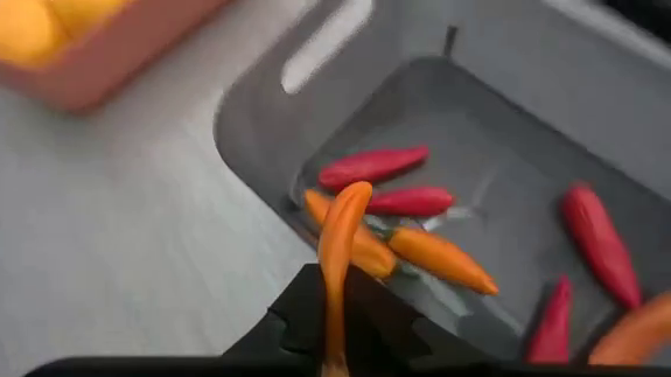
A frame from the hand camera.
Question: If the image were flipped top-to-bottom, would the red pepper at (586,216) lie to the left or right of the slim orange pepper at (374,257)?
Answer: right

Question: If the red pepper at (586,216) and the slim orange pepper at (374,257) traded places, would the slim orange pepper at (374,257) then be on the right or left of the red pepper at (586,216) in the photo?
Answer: right

